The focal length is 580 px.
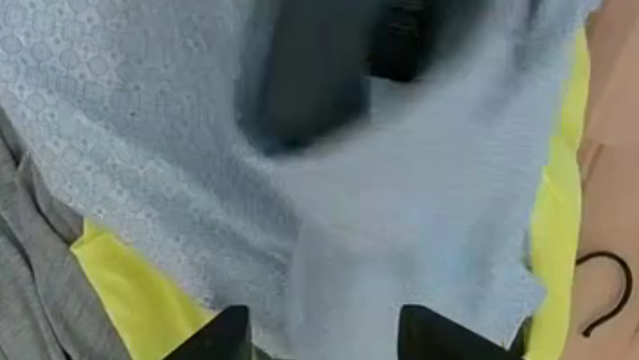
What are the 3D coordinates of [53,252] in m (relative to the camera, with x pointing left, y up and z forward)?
(0.136, -0.037, 0.287)

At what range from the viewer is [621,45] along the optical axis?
333 millimetres

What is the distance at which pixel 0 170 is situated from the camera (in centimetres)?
27.9

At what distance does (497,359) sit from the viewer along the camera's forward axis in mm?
82

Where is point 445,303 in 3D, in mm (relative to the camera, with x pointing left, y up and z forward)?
(-56, -55, 262)

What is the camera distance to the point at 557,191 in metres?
0.31

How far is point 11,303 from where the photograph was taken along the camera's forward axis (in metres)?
0.29

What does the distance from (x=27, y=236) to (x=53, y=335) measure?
55mm

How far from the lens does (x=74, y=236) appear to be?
0.944 feet

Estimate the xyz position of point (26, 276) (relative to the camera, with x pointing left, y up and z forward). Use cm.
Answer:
(15.2, -4.9, 28.7)

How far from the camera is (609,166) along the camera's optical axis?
1.130ft

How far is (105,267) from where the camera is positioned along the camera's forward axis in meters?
0.28

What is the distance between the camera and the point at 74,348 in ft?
0.96
